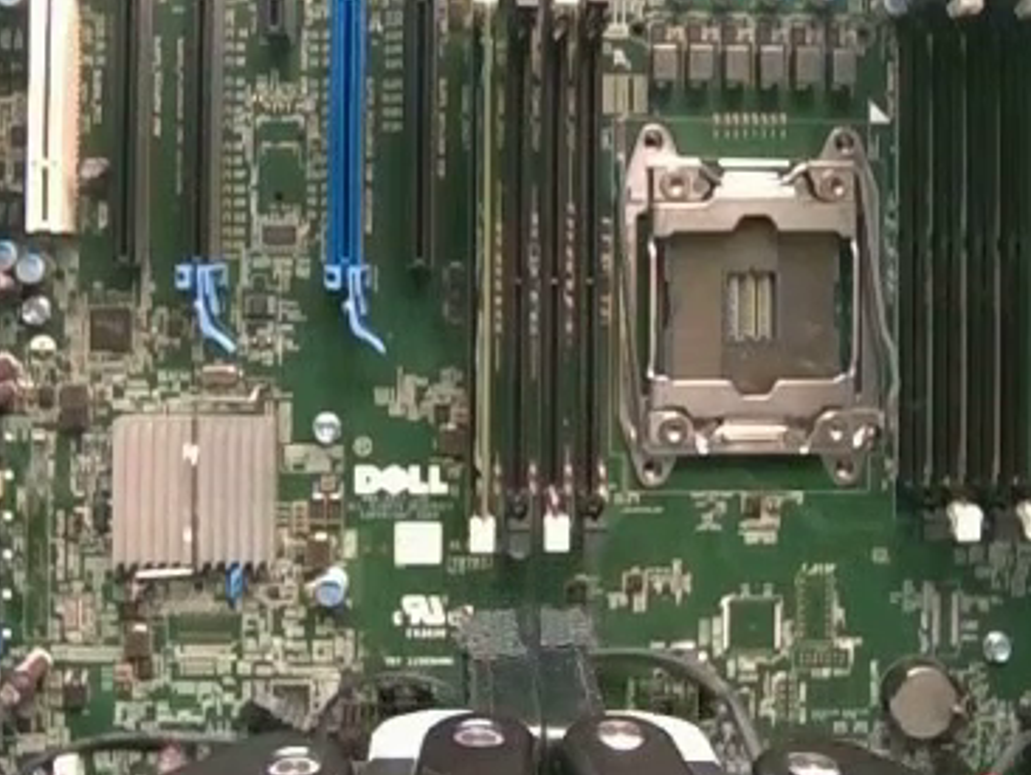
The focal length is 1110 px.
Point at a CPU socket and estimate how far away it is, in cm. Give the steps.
Location: (750, 331)
Edge pixels: (754, 162), (754, 455)
Size in pixels = 455 − 162 = 293 px
True size ≈ 8.5 cm
Depth = focal length × true size / size in pixels = 1110 × 8.5 / 293 = 32.2 cm
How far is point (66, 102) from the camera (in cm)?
31.1
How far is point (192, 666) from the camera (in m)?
0.318
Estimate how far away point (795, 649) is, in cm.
32.5
